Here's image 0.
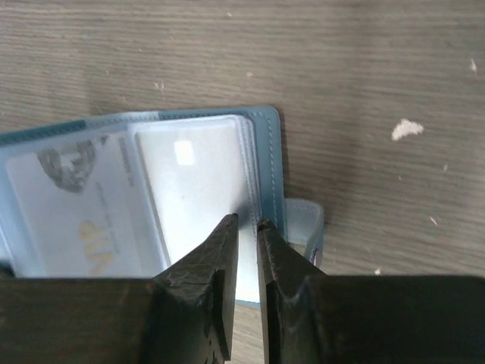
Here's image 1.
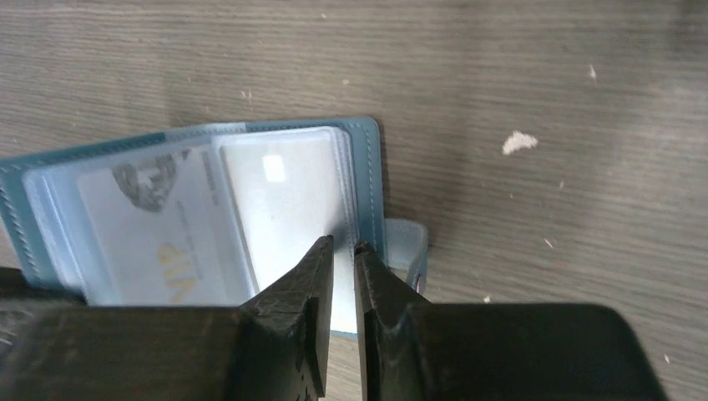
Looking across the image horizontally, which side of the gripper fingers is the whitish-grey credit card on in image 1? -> left
